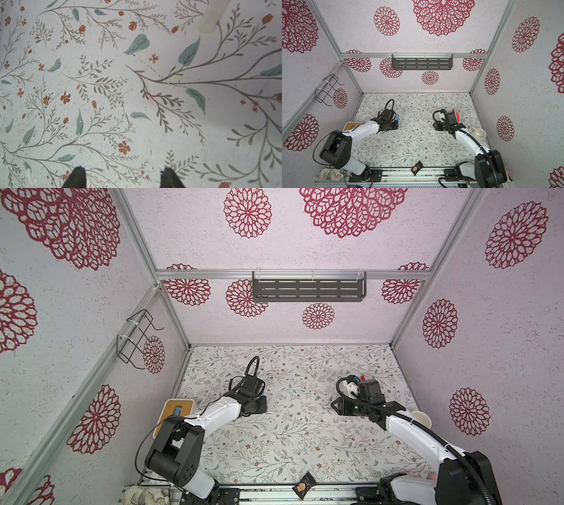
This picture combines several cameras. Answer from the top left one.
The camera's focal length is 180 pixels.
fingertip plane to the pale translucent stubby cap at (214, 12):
5.1 inches
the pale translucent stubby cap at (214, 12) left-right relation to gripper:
right
